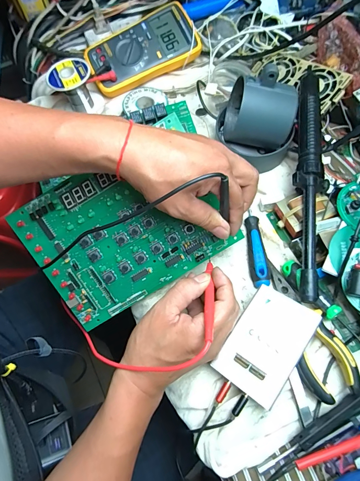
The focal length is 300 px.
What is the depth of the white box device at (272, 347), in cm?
31.1
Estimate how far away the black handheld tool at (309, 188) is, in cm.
35.8
